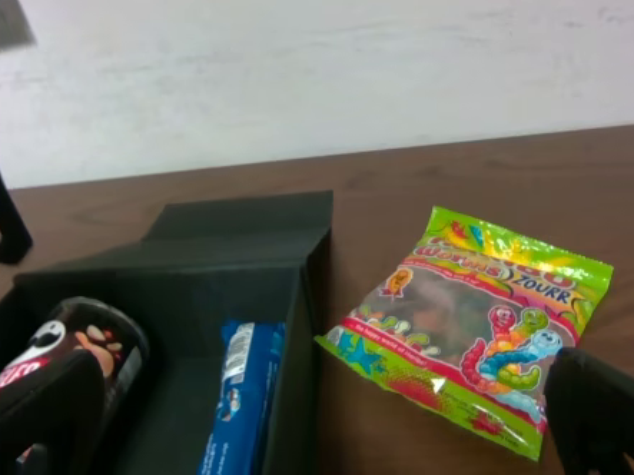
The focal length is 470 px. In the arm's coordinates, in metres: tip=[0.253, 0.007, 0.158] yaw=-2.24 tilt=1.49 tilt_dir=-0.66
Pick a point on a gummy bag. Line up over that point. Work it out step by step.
Gummy bag: at (454, 334)
Spot straight below the gripper: below the picture
Gap right in the picture ≈ 0.064 m
Gap up in the picture ≈ 0.151 m
Picture right, in the arm's axes = (cos(yaw), sin(yaw)) = (cos(-2.24), sin(-2.24)) = (-0.620, -0.784)
Picture up, in the arm's axes = (-sin(yaw), cos(yaw)) = (0.784, -0.620)
Move = gap right · picture right + gap up · picture up = 0.064 · (-0.620, -0.784) + 0.151 · (0.784, -0.620) = (0.079, -0.144) m
Goal = tip + move = (0.253, 0.007) + (0.079, -0.144) = (0.332, -0.137) m
Length of the move = √(0.079² + (-0.144)²) = 0.164 m
Lined up to begin with (within 0.02 m)? 0.164 ≥ 0.02, so no
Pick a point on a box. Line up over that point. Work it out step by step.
Box: at (225, 262)
Spot straight below the gripper: below the picture
Gap right in the picture ≈ -0.072 m
Gap up in the picture ≈ 0.175 m
Picture right, in the arm's axes = (cos(yaw), sin(yaw)) = (cos(-2.24), sin(-2.24)) = (-0.620, -0.784)
Picture up, in the arm's axes = (-sin(yaw), cos(yaw)) = (0.784, -0.620)
Move = gap right · picture right + gap up · picture up = -0.072 · (-0.620, -0.784) + 0.175 · (0.784, -0.620) = (0.182, -0.052) m
Goal = tip + move = (0.253, 0.007) + (0.182, -0.052) = (0.435, -0.045) m
Length of the move = √(0.182² + (-0.052)²) = 0.189 m
Lined up to begin with (within 0.02 m)? 0.189 ≥ 0.02, so no
